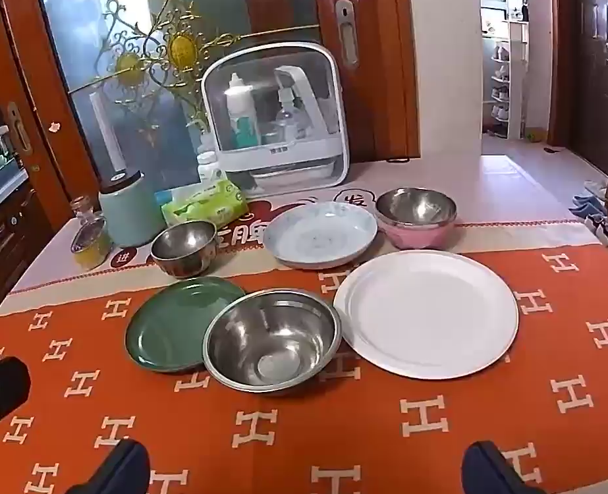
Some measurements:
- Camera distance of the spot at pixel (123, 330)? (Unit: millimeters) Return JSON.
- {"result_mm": 543}
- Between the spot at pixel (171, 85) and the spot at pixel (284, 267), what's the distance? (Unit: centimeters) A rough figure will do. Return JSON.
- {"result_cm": 55}
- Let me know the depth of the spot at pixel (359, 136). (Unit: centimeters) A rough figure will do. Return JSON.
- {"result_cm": 91}
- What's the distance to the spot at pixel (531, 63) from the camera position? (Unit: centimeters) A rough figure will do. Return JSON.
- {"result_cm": 273}
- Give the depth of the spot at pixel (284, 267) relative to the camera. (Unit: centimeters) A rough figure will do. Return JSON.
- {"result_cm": 61}
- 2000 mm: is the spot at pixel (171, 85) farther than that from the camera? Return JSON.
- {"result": false}
